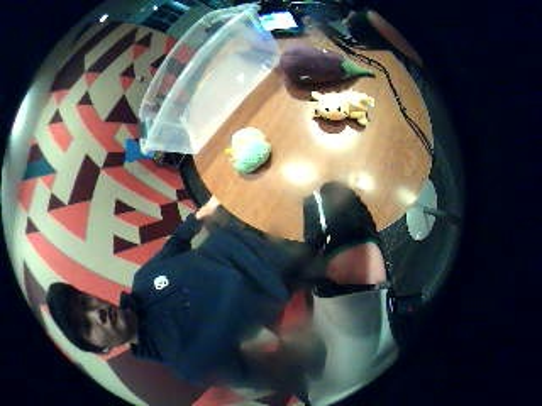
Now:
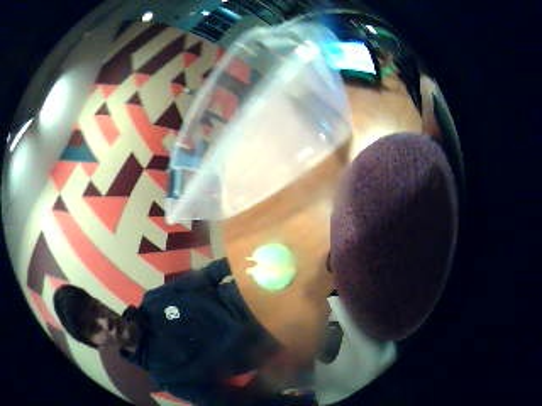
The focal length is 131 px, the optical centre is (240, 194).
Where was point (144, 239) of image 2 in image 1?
[116, 238]
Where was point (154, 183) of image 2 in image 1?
[113, 180]
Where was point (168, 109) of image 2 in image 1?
[118, 103]
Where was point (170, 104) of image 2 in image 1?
[120, 98]
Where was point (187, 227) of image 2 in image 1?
[156, 215]
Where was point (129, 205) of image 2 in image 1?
[93, 208]
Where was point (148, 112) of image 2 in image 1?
[98, 110]
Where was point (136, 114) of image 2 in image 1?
[87, 114]
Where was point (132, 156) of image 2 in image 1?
[88, 158]
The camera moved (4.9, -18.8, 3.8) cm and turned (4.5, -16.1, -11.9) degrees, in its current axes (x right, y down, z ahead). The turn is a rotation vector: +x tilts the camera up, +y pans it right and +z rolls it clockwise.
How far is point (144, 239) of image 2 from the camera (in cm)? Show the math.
Match in image 1: (116, 238)
Lens distortion: too large to triangulate
Depth by eye ~ 109.5 cm
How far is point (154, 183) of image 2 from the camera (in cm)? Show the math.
Match in image 1: (113, 180)
Lens distortion: too large to triangulate
Depth by eye ~ 161.0 cm
